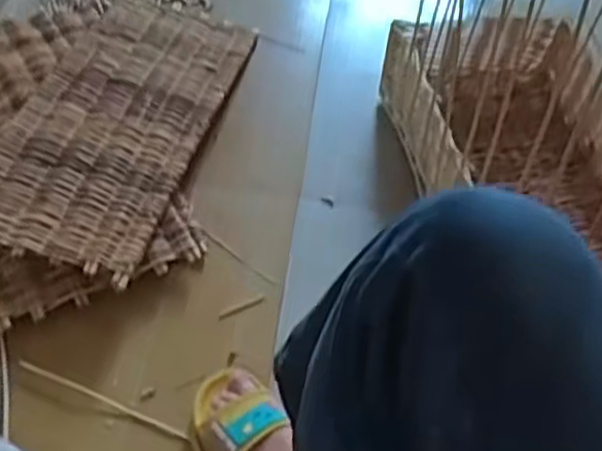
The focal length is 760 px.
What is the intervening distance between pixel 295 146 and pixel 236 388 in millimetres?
444

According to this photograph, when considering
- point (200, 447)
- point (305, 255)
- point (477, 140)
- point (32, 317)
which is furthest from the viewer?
point (477, 140)

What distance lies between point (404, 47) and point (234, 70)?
27.7 cm

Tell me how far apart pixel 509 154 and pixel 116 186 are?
57.4 cm

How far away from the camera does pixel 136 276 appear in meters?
0.924

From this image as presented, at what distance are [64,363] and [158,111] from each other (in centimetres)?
38.7

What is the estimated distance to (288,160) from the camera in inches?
44.51

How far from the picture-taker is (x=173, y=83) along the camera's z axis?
3.667 ft

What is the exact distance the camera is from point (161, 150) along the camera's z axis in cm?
103.3

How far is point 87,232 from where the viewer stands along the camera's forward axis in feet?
3.040

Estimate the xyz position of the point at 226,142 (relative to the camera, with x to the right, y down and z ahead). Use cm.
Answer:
(-10.9, -12.2, 110.5)

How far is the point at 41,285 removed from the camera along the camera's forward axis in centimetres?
90.5

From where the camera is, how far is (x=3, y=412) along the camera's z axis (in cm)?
81.0

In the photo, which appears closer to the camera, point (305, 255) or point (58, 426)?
point (58, 426)

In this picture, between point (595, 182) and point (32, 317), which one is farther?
point (595, 182)

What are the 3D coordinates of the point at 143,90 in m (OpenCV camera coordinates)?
(-0.226, -0.193, 1.076)

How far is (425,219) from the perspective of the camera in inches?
16.30

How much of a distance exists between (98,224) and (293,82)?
0.454 metres

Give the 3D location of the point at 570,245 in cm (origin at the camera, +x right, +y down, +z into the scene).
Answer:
(14.3, 1.0, 41.0)

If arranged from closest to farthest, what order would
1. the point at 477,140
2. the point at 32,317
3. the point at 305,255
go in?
the point at 32,317 → the point at 305,255 → the point at 477,140

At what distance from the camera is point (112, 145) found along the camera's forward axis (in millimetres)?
1017

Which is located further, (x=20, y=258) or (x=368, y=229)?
(x=368, y=229)

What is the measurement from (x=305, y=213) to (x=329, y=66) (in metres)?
0.303
